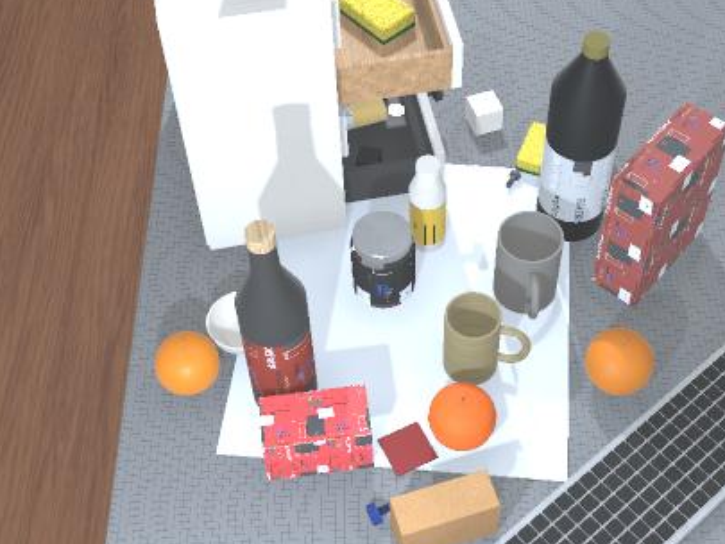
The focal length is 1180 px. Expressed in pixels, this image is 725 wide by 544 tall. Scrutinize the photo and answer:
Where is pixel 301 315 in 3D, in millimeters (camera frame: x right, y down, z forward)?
(-64, 46, 1252)

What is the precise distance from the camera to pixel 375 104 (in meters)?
1.610

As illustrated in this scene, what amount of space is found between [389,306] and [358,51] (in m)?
0.319

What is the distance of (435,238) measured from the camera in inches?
59.18

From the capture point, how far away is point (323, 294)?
4.885ft

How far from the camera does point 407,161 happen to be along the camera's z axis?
59.59 inches

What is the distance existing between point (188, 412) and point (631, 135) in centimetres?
71.7

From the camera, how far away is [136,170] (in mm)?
2811

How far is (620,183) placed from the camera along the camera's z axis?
1323mm

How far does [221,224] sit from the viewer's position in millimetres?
1500

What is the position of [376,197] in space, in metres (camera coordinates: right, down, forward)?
(0.019, -0.098, 1.556)

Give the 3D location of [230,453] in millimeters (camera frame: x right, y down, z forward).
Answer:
(-150, 206, 1363)

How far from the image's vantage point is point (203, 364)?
1369mm

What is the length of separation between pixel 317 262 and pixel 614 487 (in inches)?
18.53

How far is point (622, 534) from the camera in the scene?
50.13 inches
